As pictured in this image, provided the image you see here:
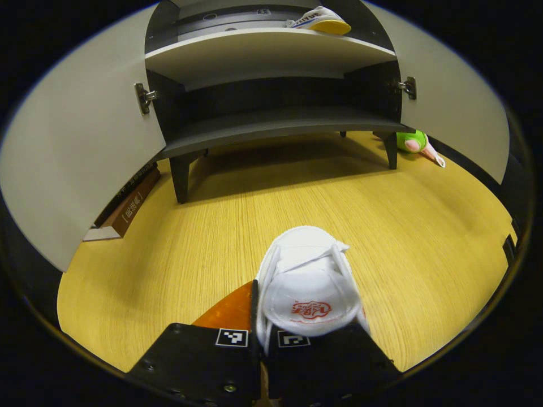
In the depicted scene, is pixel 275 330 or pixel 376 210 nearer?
pixel 275 330

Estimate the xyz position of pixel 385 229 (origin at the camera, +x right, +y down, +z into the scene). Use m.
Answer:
(0.153, 0.039, 0.207)

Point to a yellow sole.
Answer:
(334, 27)

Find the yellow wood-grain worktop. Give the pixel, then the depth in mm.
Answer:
(417, 226), 199 mm

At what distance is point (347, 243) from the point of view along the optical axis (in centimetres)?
19.9

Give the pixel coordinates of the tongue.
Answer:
(307, 282)

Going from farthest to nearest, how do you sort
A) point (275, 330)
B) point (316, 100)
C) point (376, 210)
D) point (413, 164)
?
point (316, 100) > point (413, 164) > point (376, 210) > point (275, 330)

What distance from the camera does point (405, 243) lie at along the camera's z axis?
183 mm

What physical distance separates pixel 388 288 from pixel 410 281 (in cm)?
3.3

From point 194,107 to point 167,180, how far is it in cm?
24.2

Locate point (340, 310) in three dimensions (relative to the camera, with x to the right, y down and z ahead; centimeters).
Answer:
(4.0, 7.0, 8.2)

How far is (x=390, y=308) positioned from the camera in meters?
0.124

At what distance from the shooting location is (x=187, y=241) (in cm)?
24.1

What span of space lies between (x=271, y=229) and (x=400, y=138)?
42.5cm

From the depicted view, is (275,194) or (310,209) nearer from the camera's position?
(310,209)

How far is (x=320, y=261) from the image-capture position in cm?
14.2

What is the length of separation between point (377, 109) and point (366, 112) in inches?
1.19

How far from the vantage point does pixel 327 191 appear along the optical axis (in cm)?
28.9

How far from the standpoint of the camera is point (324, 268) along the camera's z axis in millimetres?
134

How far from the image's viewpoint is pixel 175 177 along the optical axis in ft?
0.970
